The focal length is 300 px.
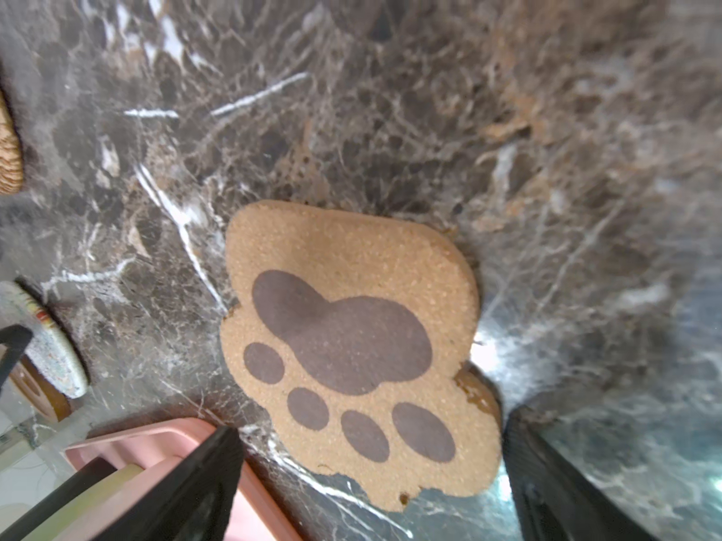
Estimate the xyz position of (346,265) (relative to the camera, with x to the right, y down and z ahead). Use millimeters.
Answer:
(-4, -1, 91)

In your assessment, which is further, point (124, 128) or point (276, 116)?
point (124, 128)

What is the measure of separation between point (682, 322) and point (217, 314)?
159mm

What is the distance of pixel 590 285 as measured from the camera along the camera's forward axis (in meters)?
0.07

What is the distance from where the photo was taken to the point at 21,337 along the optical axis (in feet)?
0.87

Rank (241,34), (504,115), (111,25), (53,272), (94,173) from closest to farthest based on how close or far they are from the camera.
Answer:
(504,115), (241,34), (111,25), (94,173), (53,272)

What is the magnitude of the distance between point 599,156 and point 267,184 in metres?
0.09

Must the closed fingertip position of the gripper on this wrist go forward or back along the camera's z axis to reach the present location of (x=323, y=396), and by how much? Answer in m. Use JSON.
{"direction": "forward", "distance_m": 0.026}

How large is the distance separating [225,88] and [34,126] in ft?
0.43

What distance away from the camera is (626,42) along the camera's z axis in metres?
0.05

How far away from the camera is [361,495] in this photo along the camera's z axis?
0.487 ft

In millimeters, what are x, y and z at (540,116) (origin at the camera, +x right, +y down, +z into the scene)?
(37, -30, 62)

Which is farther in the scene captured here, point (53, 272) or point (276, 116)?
point (53, 272)

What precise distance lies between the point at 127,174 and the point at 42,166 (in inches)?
2.93

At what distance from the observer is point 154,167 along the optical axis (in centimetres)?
12.5

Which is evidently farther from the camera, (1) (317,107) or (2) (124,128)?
(2) (124,128)

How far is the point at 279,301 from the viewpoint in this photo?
0.11 metres

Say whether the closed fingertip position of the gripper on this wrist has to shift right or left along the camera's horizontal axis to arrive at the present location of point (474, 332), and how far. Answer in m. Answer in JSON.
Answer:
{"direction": "right", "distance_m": 0.028}

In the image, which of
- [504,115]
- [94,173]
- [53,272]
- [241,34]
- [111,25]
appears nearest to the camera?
[504,115]

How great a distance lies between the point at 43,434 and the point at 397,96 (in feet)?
2.33

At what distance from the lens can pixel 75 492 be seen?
328 millimetres

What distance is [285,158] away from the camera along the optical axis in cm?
9.4

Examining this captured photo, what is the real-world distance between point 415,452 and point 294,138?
108 mm

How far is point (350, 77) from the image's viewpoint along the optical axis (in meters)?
0.08

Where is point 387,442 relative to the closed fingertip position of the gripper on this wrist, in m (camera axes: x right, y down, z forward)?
(0.006, 0.010, 0.019)

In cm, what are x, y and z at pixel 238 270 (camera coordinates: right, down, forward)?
(-4.6, 0.0, 11.5)

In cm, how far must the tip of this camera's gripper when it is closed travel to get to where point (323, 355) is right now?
3.2
